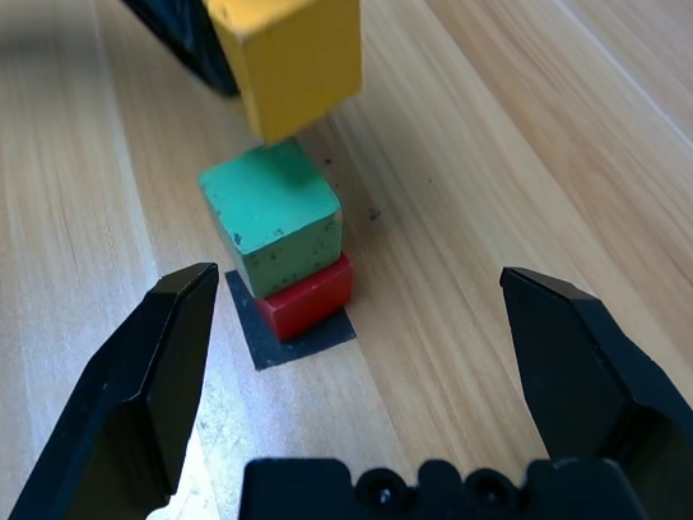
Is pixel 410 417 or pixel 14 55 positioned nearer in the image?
pixel 410 417

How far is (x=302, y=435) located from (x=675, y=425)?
16.4 centimetres

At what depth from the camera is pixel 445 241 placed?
268mm

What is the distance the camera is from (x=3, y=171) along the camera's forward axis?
0.28 meters

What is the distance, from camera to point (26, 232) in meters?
0.26

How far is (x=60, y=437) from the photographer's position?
0.07m

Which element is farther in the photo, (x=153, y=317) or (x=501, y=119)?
(x=501, y=119)

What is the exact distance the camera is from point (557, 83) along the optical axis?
329mm

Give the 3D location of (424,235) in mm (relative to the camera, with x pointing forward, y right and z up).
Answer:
(270, 41, 13)

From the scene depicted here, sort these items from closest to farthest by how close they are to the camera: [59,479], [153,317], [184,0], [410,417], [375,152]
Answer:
[59,479] → [153,317] → [184,0] → [410,417] → [375,152]

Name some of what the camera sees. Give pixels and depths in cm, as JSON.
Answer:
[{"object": "green block", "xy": [271, 214], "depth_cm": 18.2}, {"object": "yellow block", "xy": [287, 36], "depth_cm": 13.7}]

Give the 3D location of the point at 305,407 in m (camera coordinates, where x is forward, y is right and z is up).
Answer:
(0.223, -0.018, -0.065)

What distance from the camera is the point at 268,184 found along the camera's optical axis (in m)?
0.19

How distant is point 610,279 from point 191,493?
0.22 metres

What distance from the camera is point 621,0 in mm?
371

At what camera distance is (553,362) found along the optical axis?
0.346 feet

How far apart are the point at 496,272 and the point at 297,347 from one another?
107mm
